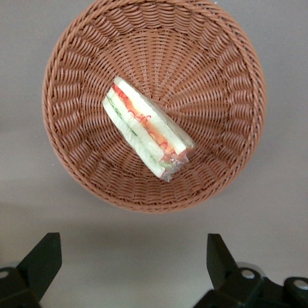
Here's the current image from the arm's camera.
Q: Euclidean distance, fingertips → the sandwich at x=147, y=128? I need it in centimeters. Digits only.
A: 15.1
